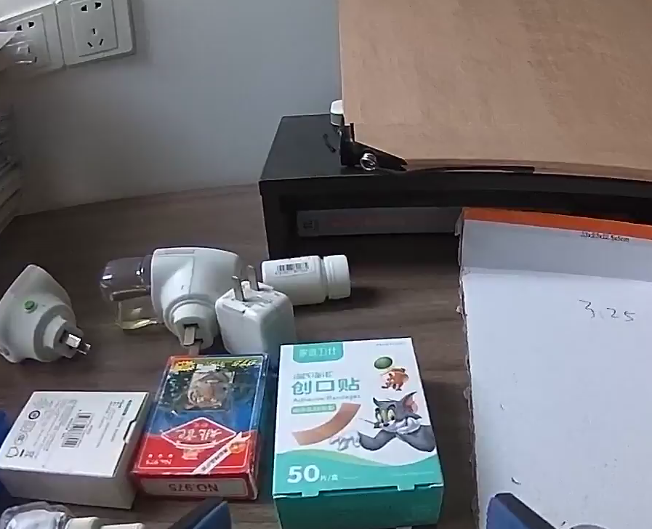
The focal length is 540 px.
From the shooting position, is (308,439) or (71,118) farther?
(71,118)

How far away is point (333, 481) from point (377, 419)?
38mm

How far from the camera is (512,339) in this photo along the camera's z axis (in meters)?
0.313

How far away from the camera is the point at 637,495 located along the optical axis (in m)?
0.206

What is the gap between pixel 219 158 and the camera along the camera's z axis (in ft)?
1.892

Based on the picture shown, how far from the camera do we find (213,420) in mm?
247

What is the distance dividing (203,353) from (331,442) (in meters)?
0.134

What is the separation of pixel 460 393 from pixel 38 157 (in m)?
0.542

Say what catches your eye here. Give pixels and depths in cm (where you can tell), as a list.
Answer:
- white charger [254,321]: 28.8 cm
- small white bottle [309,279]: 34.6 cm
- white carton [73,448]: 22.6 cm
- teal bandage box [356,434]: 21.9 cm
- black stand [428,191]
- liquid bottle [126,277]: 32.9 cm

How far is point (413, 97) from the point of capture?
0.389 m

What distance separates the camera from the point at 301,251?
43.0 cm

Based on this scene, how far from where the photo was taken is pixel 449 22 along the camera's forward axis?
0.428 metres

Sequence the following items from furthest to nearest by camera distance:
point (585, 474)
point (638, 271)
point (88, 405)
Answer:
point (638, 271) → point (88, 405) → point (585, 474)

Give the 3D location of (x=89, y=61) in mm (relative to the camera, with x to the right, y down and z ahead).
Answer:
(-253, -230, 521)

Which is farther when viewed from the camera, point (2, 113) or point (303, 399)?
point (2, 113)

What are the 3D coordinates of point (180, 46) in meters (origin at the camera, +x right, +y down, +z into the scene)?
(-0.150, -0.232, 0.520)

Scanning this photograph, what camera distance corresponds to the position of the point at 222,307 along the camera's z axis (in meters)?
0.300

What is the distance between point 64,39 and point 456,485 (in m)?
0.562
